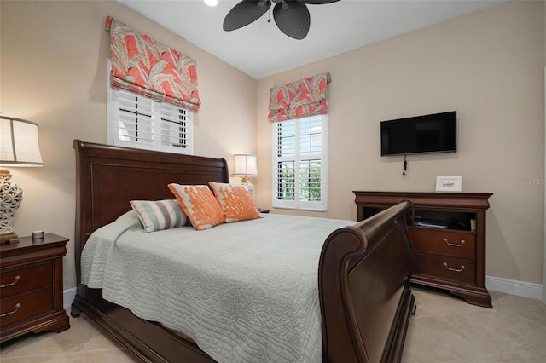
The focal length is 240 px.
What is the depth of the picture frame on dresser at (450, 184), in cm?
256.2
